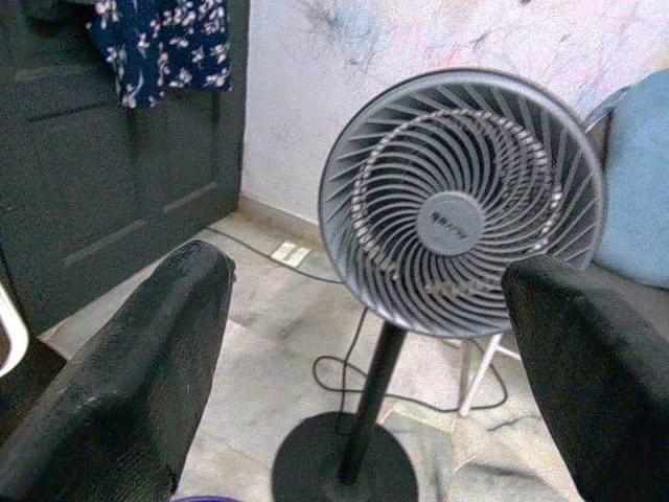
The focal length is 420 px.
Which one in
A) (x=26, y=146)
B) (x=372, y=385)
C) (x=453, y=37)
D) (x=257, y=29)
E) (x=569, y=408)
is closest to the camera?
(x=569, y=408)

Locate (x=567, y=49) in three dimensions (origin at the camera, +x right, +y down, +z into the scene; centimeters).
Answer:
(51.5, -43.4, 93.4)

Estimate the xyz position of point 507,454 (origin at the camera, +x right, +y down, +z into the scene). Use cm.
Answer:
(37.6, 44.9, 91.6)

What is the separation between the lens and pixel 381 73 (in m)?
1.12

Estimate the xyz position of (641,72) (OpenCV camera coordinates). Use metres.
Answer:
(0.652, -0.368, 0.900)

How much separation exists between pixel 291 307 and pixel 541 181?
2.902 ft

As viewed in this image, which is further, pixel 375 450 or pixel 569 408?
pixel 375 450

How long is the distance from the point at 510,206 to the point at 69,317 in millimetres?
1040

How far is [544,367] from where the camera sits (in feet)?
0.28

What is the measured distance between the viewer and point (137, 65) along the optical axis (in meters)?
0.80

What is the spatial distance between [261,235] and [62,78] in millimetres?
711

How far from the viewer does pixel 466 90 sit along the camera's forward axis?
0.35 meters

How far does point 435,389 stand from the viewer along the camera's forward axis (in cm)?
102.1

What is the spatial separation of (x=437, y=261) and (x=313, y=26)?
0.95 m

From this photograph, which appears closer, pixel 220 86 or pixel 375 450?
pixel 375 450

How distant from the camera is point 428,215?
39.5 centimetres

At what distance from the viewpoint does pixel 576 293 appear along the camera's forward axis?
0.247ft

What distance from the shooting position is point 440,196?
385mm

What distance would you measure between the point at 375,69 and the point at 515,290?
1128 mm

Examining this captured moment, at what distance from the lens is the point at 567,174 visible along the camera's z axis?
1.169ft

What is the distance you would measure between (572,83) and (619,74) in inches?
3.45

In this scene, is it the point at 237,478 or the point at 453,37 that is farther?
the point at 453,37

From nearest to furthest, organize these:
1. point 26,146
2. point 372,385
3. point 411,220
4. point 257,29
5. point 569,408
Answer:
point 569,408
point 411,220
point 372,385
point 26,146
point 257,29
